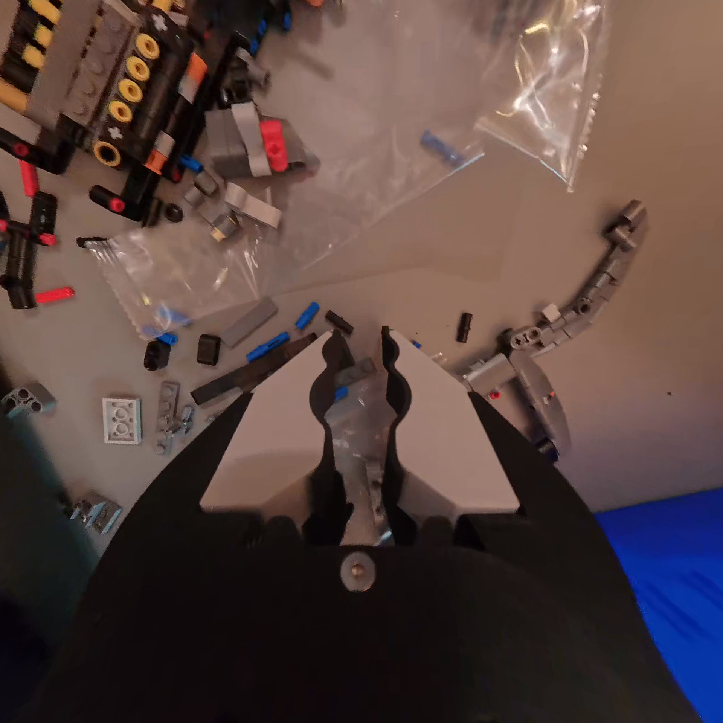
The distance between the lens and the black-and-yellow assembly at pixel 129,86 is 11.1 centimetres.
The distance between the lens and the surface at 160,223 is 14.7 centimetres.
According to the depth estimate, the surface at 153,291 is 15.2 centimetres from the camera.
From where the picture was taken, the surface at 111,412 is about 15.7 centimetres away.
